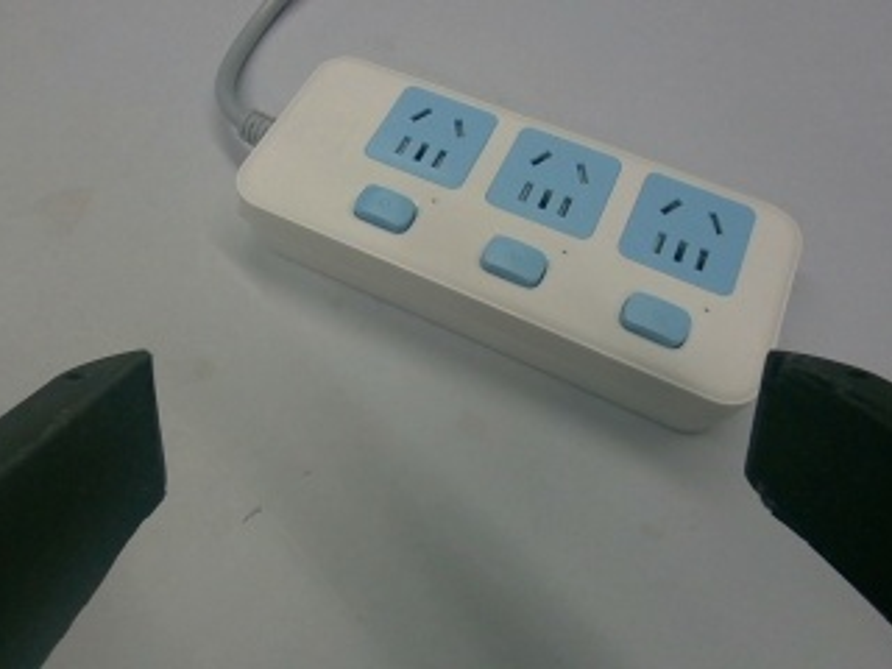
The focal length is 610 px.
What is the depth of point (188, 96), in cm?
24.5
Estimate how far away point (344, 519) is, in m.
0.17
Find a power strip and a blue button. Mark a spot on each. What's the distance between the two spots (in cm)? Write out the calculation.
Power strip: at (558, 246), depth: about 17.7 cm
Blue button: at (514, 260), depth: about 17.2 cm
Gap in the image plane: about 1.5 cm
Depth gap = 17.7 - 17.2 = 0.5 cm
Straight-line distance = sqrt(gap in the image plane^2 + depth gap^2) = sqrt(1.5^2 + 0.5^2) = 1.6 cm
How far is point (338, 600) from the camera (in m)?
0.17
